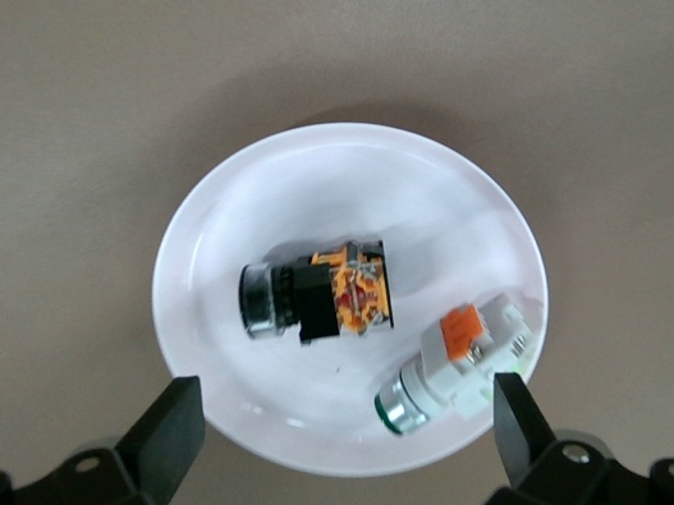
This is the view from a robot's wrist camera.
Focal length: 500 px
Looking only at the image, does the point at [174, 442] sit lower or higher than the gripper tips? Lower.
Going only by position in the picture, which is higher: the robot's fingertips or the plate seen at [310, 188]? The plate seen at [310, 188].
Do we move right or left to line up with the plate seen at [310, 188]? Left.
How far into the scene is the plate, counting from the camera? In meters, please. 0.231 metres.
